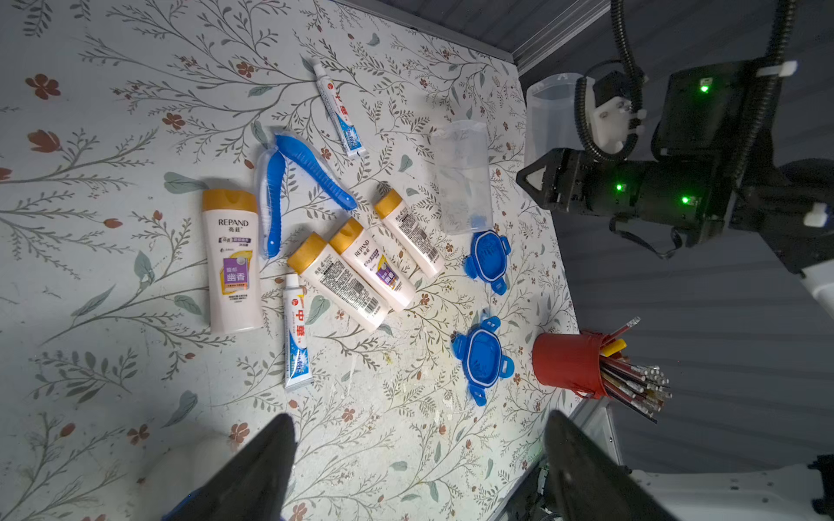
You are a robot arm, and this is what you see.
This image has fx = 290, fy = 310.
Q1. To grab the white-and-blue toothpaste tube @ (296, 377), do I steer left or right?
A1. left

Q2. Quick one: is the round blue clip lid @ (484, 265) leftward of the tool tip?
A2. no

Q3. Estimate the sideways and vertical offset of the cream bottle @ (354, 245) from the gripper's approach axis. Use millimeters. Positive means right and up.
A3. -67, -44

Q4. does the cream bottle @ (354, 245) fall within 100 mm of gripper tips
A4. no

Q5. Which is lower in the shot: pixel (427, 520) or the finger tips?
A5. pixel (427, 520)

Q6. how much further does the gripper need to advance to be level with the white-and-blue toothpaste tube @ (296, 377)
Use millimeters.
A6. 143

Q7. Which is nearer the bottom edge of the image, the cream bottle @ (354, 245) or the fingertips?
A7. the fingertips

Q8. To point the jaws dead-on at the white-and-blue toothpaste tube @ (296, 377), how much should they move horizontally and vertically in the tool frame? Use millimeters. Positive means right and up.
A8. -115, -134

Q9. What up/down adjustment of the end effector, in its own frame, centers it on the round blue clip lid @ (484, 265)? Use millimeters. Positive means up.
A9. -138

